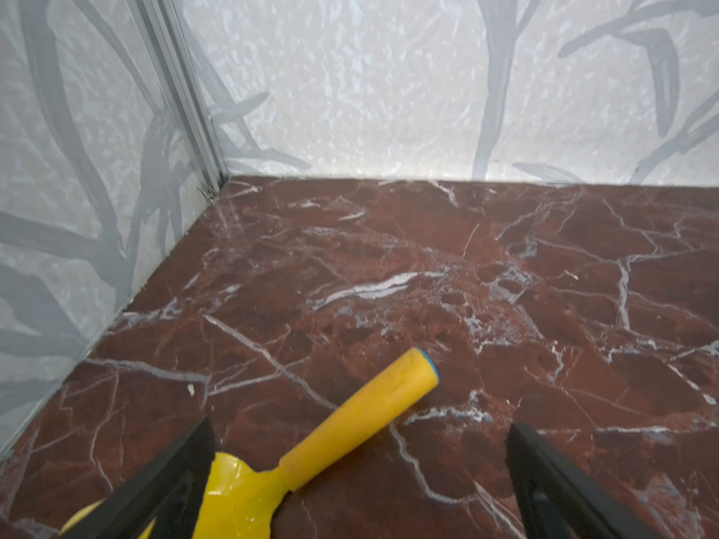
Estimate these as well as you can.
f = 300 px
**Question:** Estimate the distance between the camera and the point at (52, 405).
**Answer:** It's about 21 centimeters away.

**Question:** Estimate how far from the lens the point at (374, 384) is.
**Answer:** I'd estimate 18 centimeters.

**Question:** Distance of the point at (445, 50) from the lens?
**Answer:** Approximately 35 centimeters.

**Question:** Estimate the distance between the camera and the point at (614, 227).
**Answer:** Depth: 32 centimeters.

